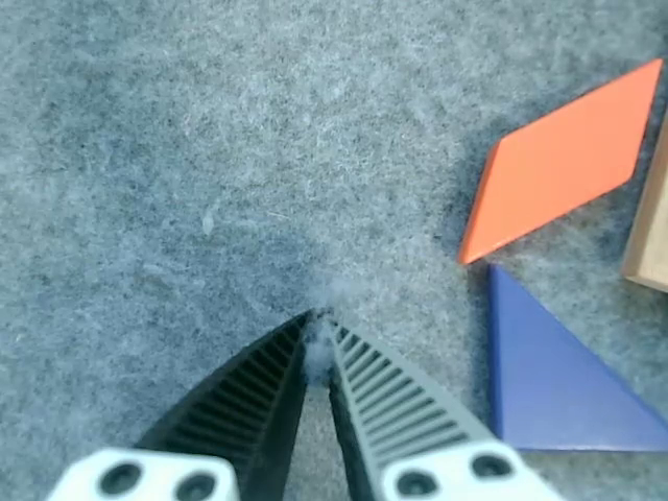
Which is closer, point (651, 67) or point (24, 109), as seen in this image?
point (651, 67)

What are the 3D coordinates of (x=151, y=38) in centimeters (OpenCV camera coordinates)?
(-5.4, -6.3, 14.2)

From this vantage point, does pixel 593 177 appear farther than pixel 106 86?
No

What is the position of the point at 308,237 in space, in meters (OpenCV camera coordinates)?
(-0.007, -0.004, 0.134)

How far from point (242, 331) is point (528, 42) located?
11.5cm

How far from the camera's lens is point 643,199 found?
125 millimetres

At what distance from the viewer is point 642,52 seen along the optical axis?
0.131m

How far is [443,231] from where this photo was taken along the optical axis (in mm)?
131

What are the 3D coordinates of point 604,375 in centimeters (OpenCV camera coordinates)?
(6.7, 3.1, 11.7)

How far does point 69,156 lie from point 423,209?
4.14 inches

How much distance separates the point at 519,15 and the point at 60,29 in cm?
13.6

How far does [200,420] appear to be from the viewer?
89 millimetres

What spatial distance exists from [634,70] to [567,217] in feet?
0.149

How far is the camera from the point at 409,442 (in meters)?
0.082

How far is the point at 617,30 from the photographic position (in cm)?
13.2

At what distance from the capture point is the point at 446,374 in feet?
0.422

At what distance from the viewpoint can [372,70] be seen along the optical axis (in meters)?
0.136

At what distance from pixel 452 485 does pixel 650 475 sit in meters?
0.088

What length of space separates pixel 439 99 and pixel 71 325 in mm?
124

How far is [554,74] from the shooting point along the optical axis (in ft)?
0.435
